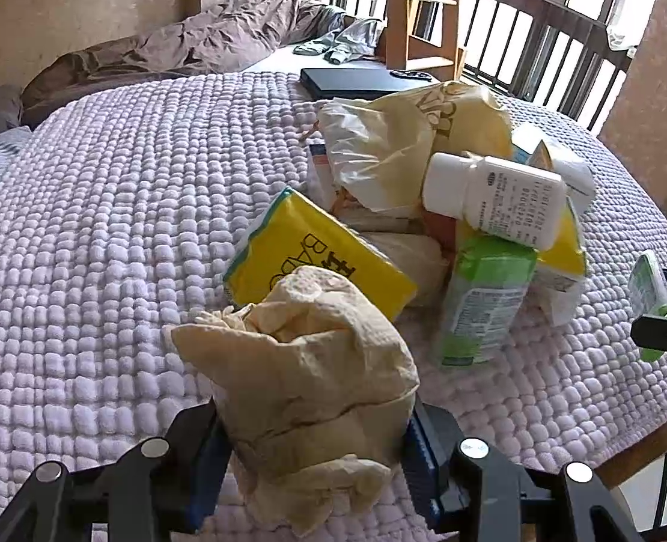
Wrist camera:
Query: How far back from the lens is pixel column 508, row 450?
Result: 13.9 cm
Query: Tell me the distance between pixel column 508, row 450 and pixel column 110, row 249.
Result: 22.7 cm
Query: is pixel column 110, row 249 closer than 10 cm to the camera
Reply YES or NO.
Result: NO
